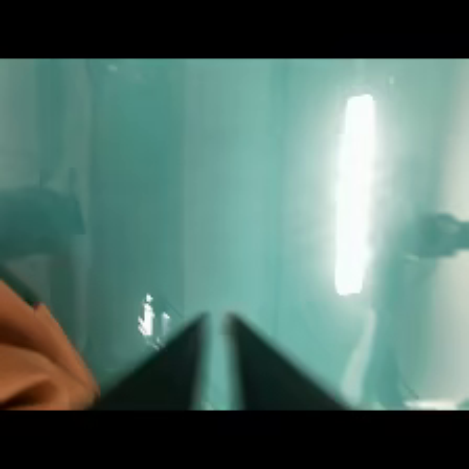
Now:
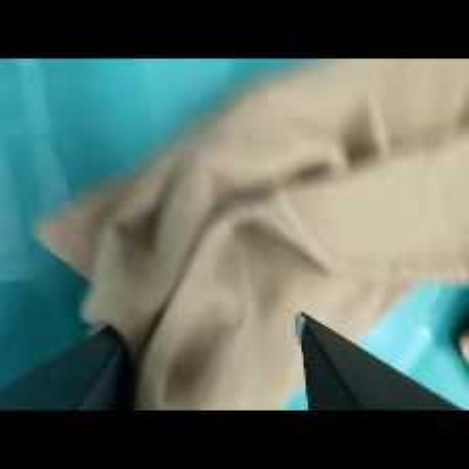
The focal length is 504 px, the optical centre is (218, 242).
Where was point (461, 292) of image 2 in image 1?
out of view
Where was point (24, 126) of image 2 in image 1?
out of view
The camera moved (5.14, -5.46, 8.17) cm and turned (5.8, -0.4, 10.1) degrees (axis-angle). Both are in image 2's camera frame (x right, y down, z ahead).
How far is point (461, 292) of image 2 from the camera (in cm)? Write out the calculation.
Same point in image 1: out of view, so can't triangulate
Depth by eye ≈ 33.4 cm
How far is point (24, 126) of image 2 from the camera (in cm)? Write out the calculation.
Same point in image 1: out of view, so can't triangulate
Depth by eye ≈ 20.5 cm
